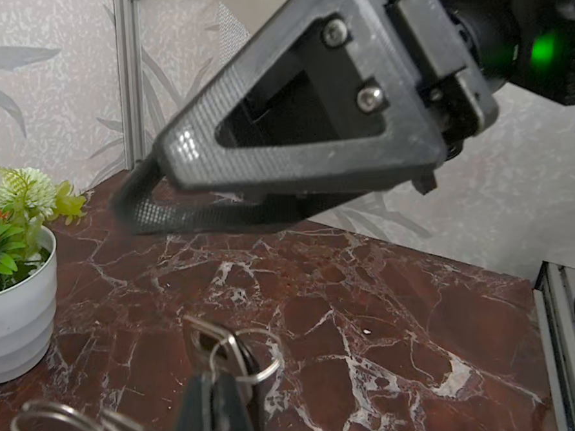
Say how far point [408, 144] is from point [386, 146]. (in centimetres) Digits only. 0.7
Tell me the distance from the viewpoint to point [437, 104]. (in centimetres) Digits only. 14.9
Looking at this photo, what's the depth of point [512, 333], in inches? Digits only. 22.9
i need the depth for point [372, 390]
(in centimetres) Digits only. 48.8
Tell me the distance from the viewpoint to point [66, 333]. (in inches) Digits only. 19.3
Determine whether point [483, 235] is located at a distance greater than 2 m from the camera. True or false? False
